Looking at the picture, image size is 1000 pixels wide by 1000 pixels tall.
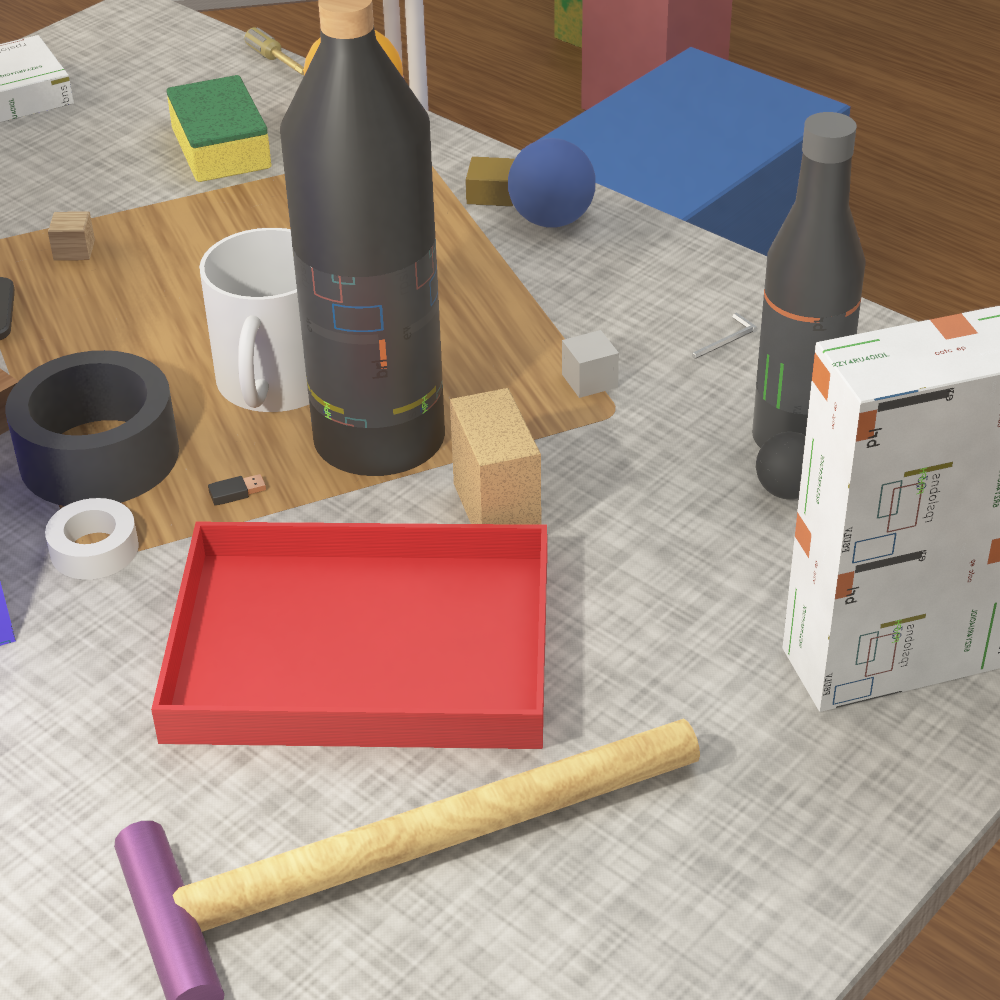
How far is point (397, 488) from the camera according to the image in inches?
48.15

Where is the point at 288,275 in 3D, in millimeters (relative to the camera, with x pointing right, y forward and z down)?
(-146, 1310, -155)

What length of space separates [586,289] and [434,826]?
20.81 inches

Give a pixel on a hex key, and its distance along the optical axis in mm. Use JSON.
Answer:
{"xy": [729, 338], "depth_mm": 1333}

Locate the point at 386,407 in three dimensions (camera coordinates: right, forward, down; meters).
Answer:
(-0.072, 1.197, -0.058)

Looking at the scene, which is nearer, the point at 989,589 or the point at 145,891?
the point at 145,891

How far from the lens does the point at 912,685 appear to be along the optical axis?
3.533 feet

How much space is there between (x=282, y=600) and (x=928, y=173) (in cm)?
239.5

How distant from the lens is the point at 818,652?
3.445 ft

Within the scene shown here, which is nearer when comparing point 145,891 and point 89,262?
point 145,891

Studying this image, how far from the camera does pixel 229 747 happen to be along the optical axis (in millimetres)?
1057

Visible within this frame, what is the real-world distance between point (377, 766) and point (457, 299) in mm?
448

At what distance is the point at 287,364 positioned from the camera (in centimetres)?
126.2

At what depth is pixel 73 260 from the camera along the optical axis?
1431 millimetres

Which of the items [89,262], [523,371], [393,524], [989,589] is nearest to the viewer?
[989,589]

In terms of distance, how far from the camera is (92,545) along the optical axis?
1158 mm

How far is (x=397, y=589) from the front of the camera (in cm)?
114.7

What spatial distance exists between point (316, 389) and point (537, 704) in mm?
284
